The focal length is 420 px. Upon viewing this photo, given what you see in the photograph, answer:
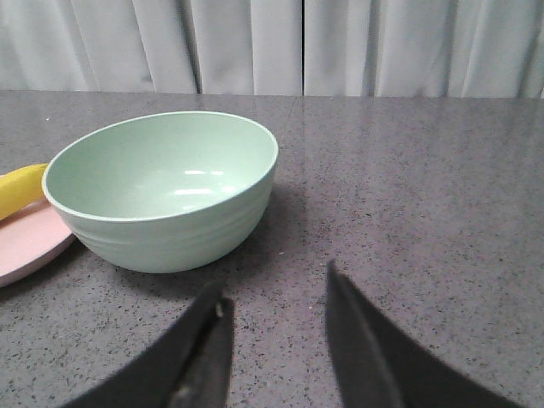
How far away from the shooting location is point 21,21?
77.4 cm

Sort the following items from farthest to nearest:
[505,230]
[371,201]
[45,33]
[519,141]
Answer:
[45,33]
[519,141]
[371,201]
[505,230]

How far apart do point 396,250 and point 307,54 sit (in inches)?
17.42

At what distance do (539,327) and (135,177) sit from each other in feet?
1.27

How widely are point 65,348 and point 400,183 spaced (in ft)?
1.24

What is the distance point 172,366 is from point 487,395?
0.165 ft

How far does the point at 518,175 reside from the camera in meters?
0.50

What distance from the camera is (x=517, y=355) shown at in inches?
11.91

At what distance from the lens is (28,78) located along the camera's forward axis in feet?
2.77

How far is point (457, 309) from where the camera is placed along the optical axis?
339 mm

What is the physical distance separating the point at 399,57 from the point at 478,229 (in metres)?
0.38

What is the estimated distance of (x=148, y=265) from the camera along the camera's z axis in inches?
13.22

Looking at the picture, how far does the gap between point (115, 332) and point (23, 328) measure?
3.00 inches

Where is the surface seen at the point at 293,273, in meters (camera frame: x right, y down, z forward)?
(0.019, 0.062, 0.382)

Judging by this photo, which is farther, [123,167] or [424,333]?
[123,167]

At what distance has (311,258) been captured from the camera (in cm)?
39.7

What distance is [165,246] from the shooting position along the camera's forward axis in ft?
1.03

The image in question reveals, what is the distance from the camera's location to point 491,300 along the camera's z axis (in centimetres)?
34.5

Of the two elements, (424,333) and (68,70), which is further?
(68,70)

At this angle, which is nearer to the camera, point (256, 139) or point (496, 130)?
point (256, 139)

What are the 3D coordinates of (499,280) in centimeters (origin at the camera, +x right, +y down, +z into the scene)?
(19.2, 6.5, 36.3)

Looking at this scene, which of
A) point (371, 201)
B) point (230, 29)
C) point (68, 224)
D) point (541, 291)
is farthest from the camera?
point (230, 29)

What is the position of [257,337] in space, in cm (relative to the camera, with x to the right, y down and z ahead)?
(-1.1, 10.2, 32.6)
